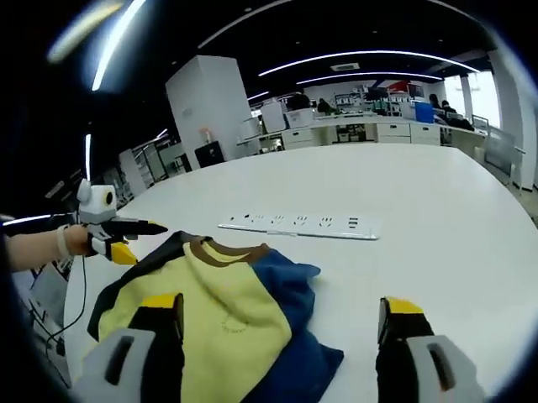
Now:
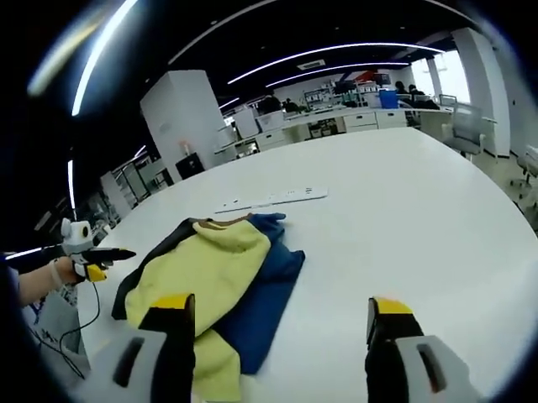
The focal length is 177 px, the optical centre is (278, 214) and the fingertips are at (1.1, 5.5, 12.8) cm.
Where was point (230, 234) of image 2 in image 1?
[226, 287]
